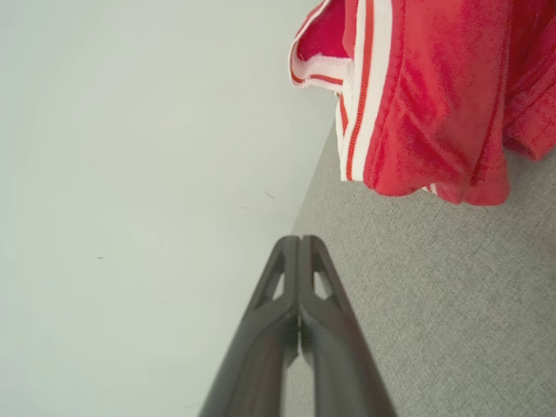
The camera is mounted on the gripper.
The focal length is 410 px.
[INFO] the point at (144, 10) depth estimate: 20.2 inches
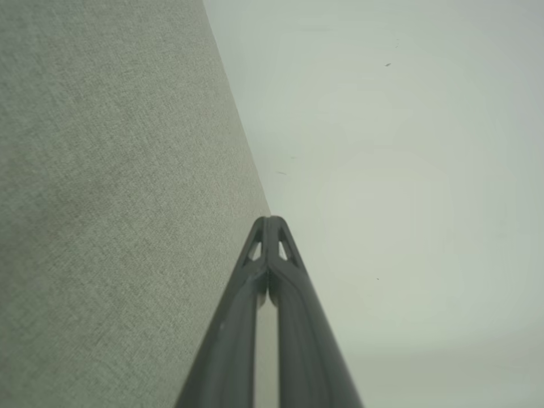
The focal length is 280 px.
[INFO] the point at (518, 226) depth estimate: 21.7 inches
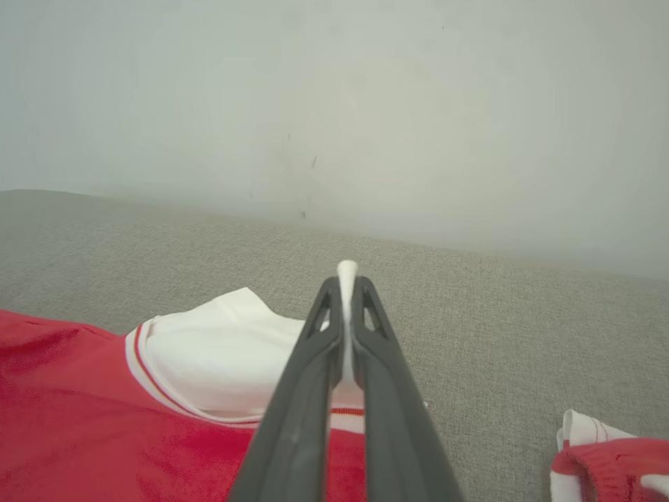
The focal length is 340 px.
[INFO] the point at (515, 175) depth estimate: 15.3 inches
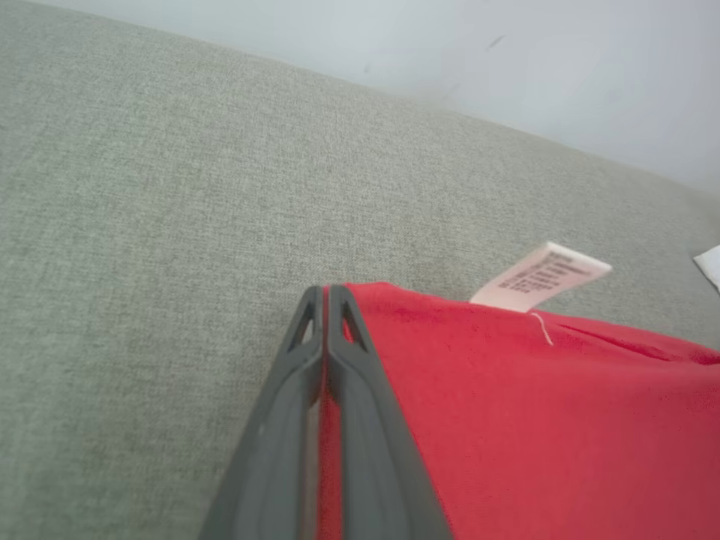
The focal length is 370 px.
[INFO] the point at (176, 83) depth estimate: 6.4 inches
